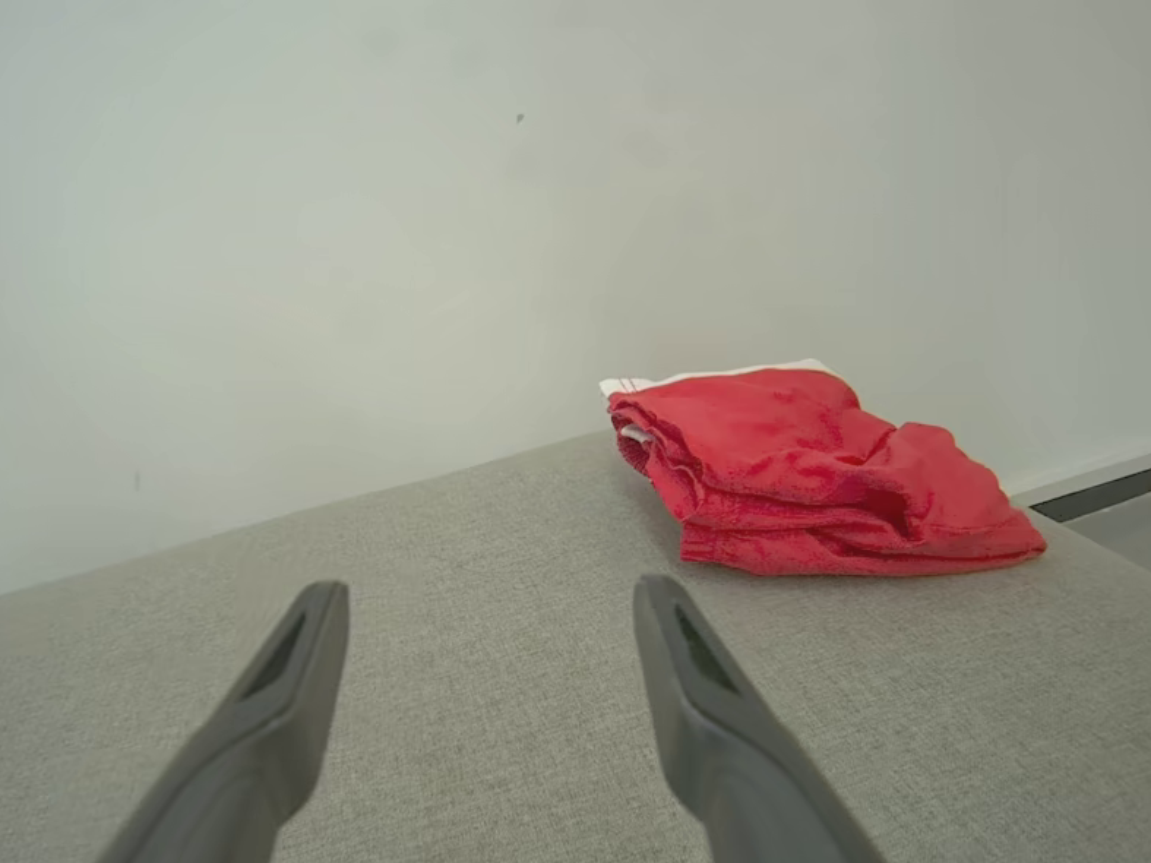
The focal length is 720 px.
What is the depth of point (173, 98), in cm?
49.3
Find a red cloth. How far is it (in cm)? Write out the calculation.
Pixel: (805, 487)
Edge pixels: (640, 470), (992, 473)
Apparent size = √((992 - 640)² + (473 - 470)²) = 352 px
Physical size ≈ 14.9 cm
Distance = focal length · physical size / apparent size = 720 · 14.9 / 352 = 30.5 cm
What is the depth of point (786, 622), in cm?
27.5
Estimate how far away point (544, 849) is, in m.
0.209
